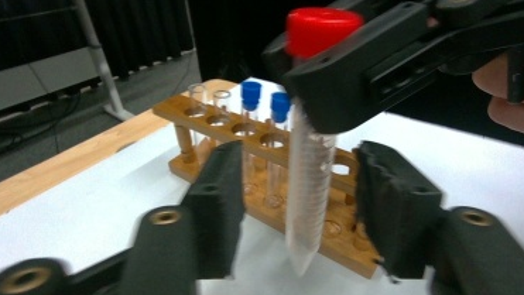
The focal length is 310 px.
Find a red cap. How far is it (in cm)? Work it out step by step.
Location: (319, 24)
Edges: (287, 32), (352, 32)
Size in pixels = 352 - 287 = 65 px
True size: about 2.1 cm
Depth = focal length * true size / size in pixels = 310 * 2.1 / 65 = 10.0 cm
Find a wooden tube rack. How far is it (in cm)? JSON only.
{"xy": [346, 246], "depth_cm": 25.0}
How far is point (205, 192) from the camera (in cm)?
7.8
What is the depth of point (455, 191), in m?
0.32
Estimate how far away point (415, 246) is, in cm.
7.5
